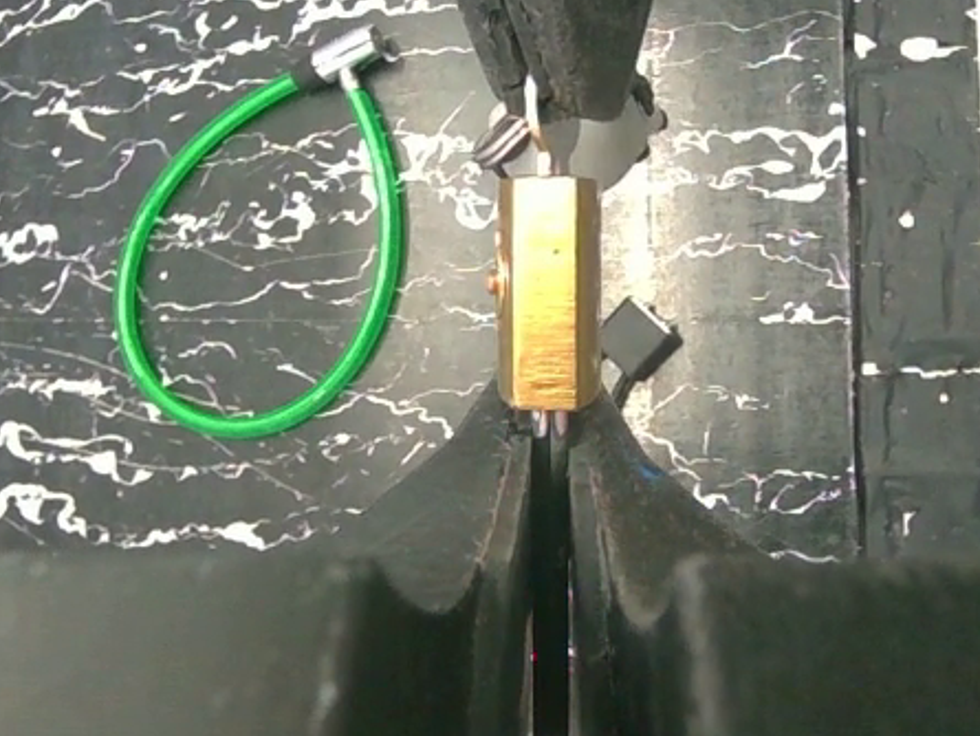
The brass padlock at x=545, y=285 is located 1.9 in from the end effector's fingertips.
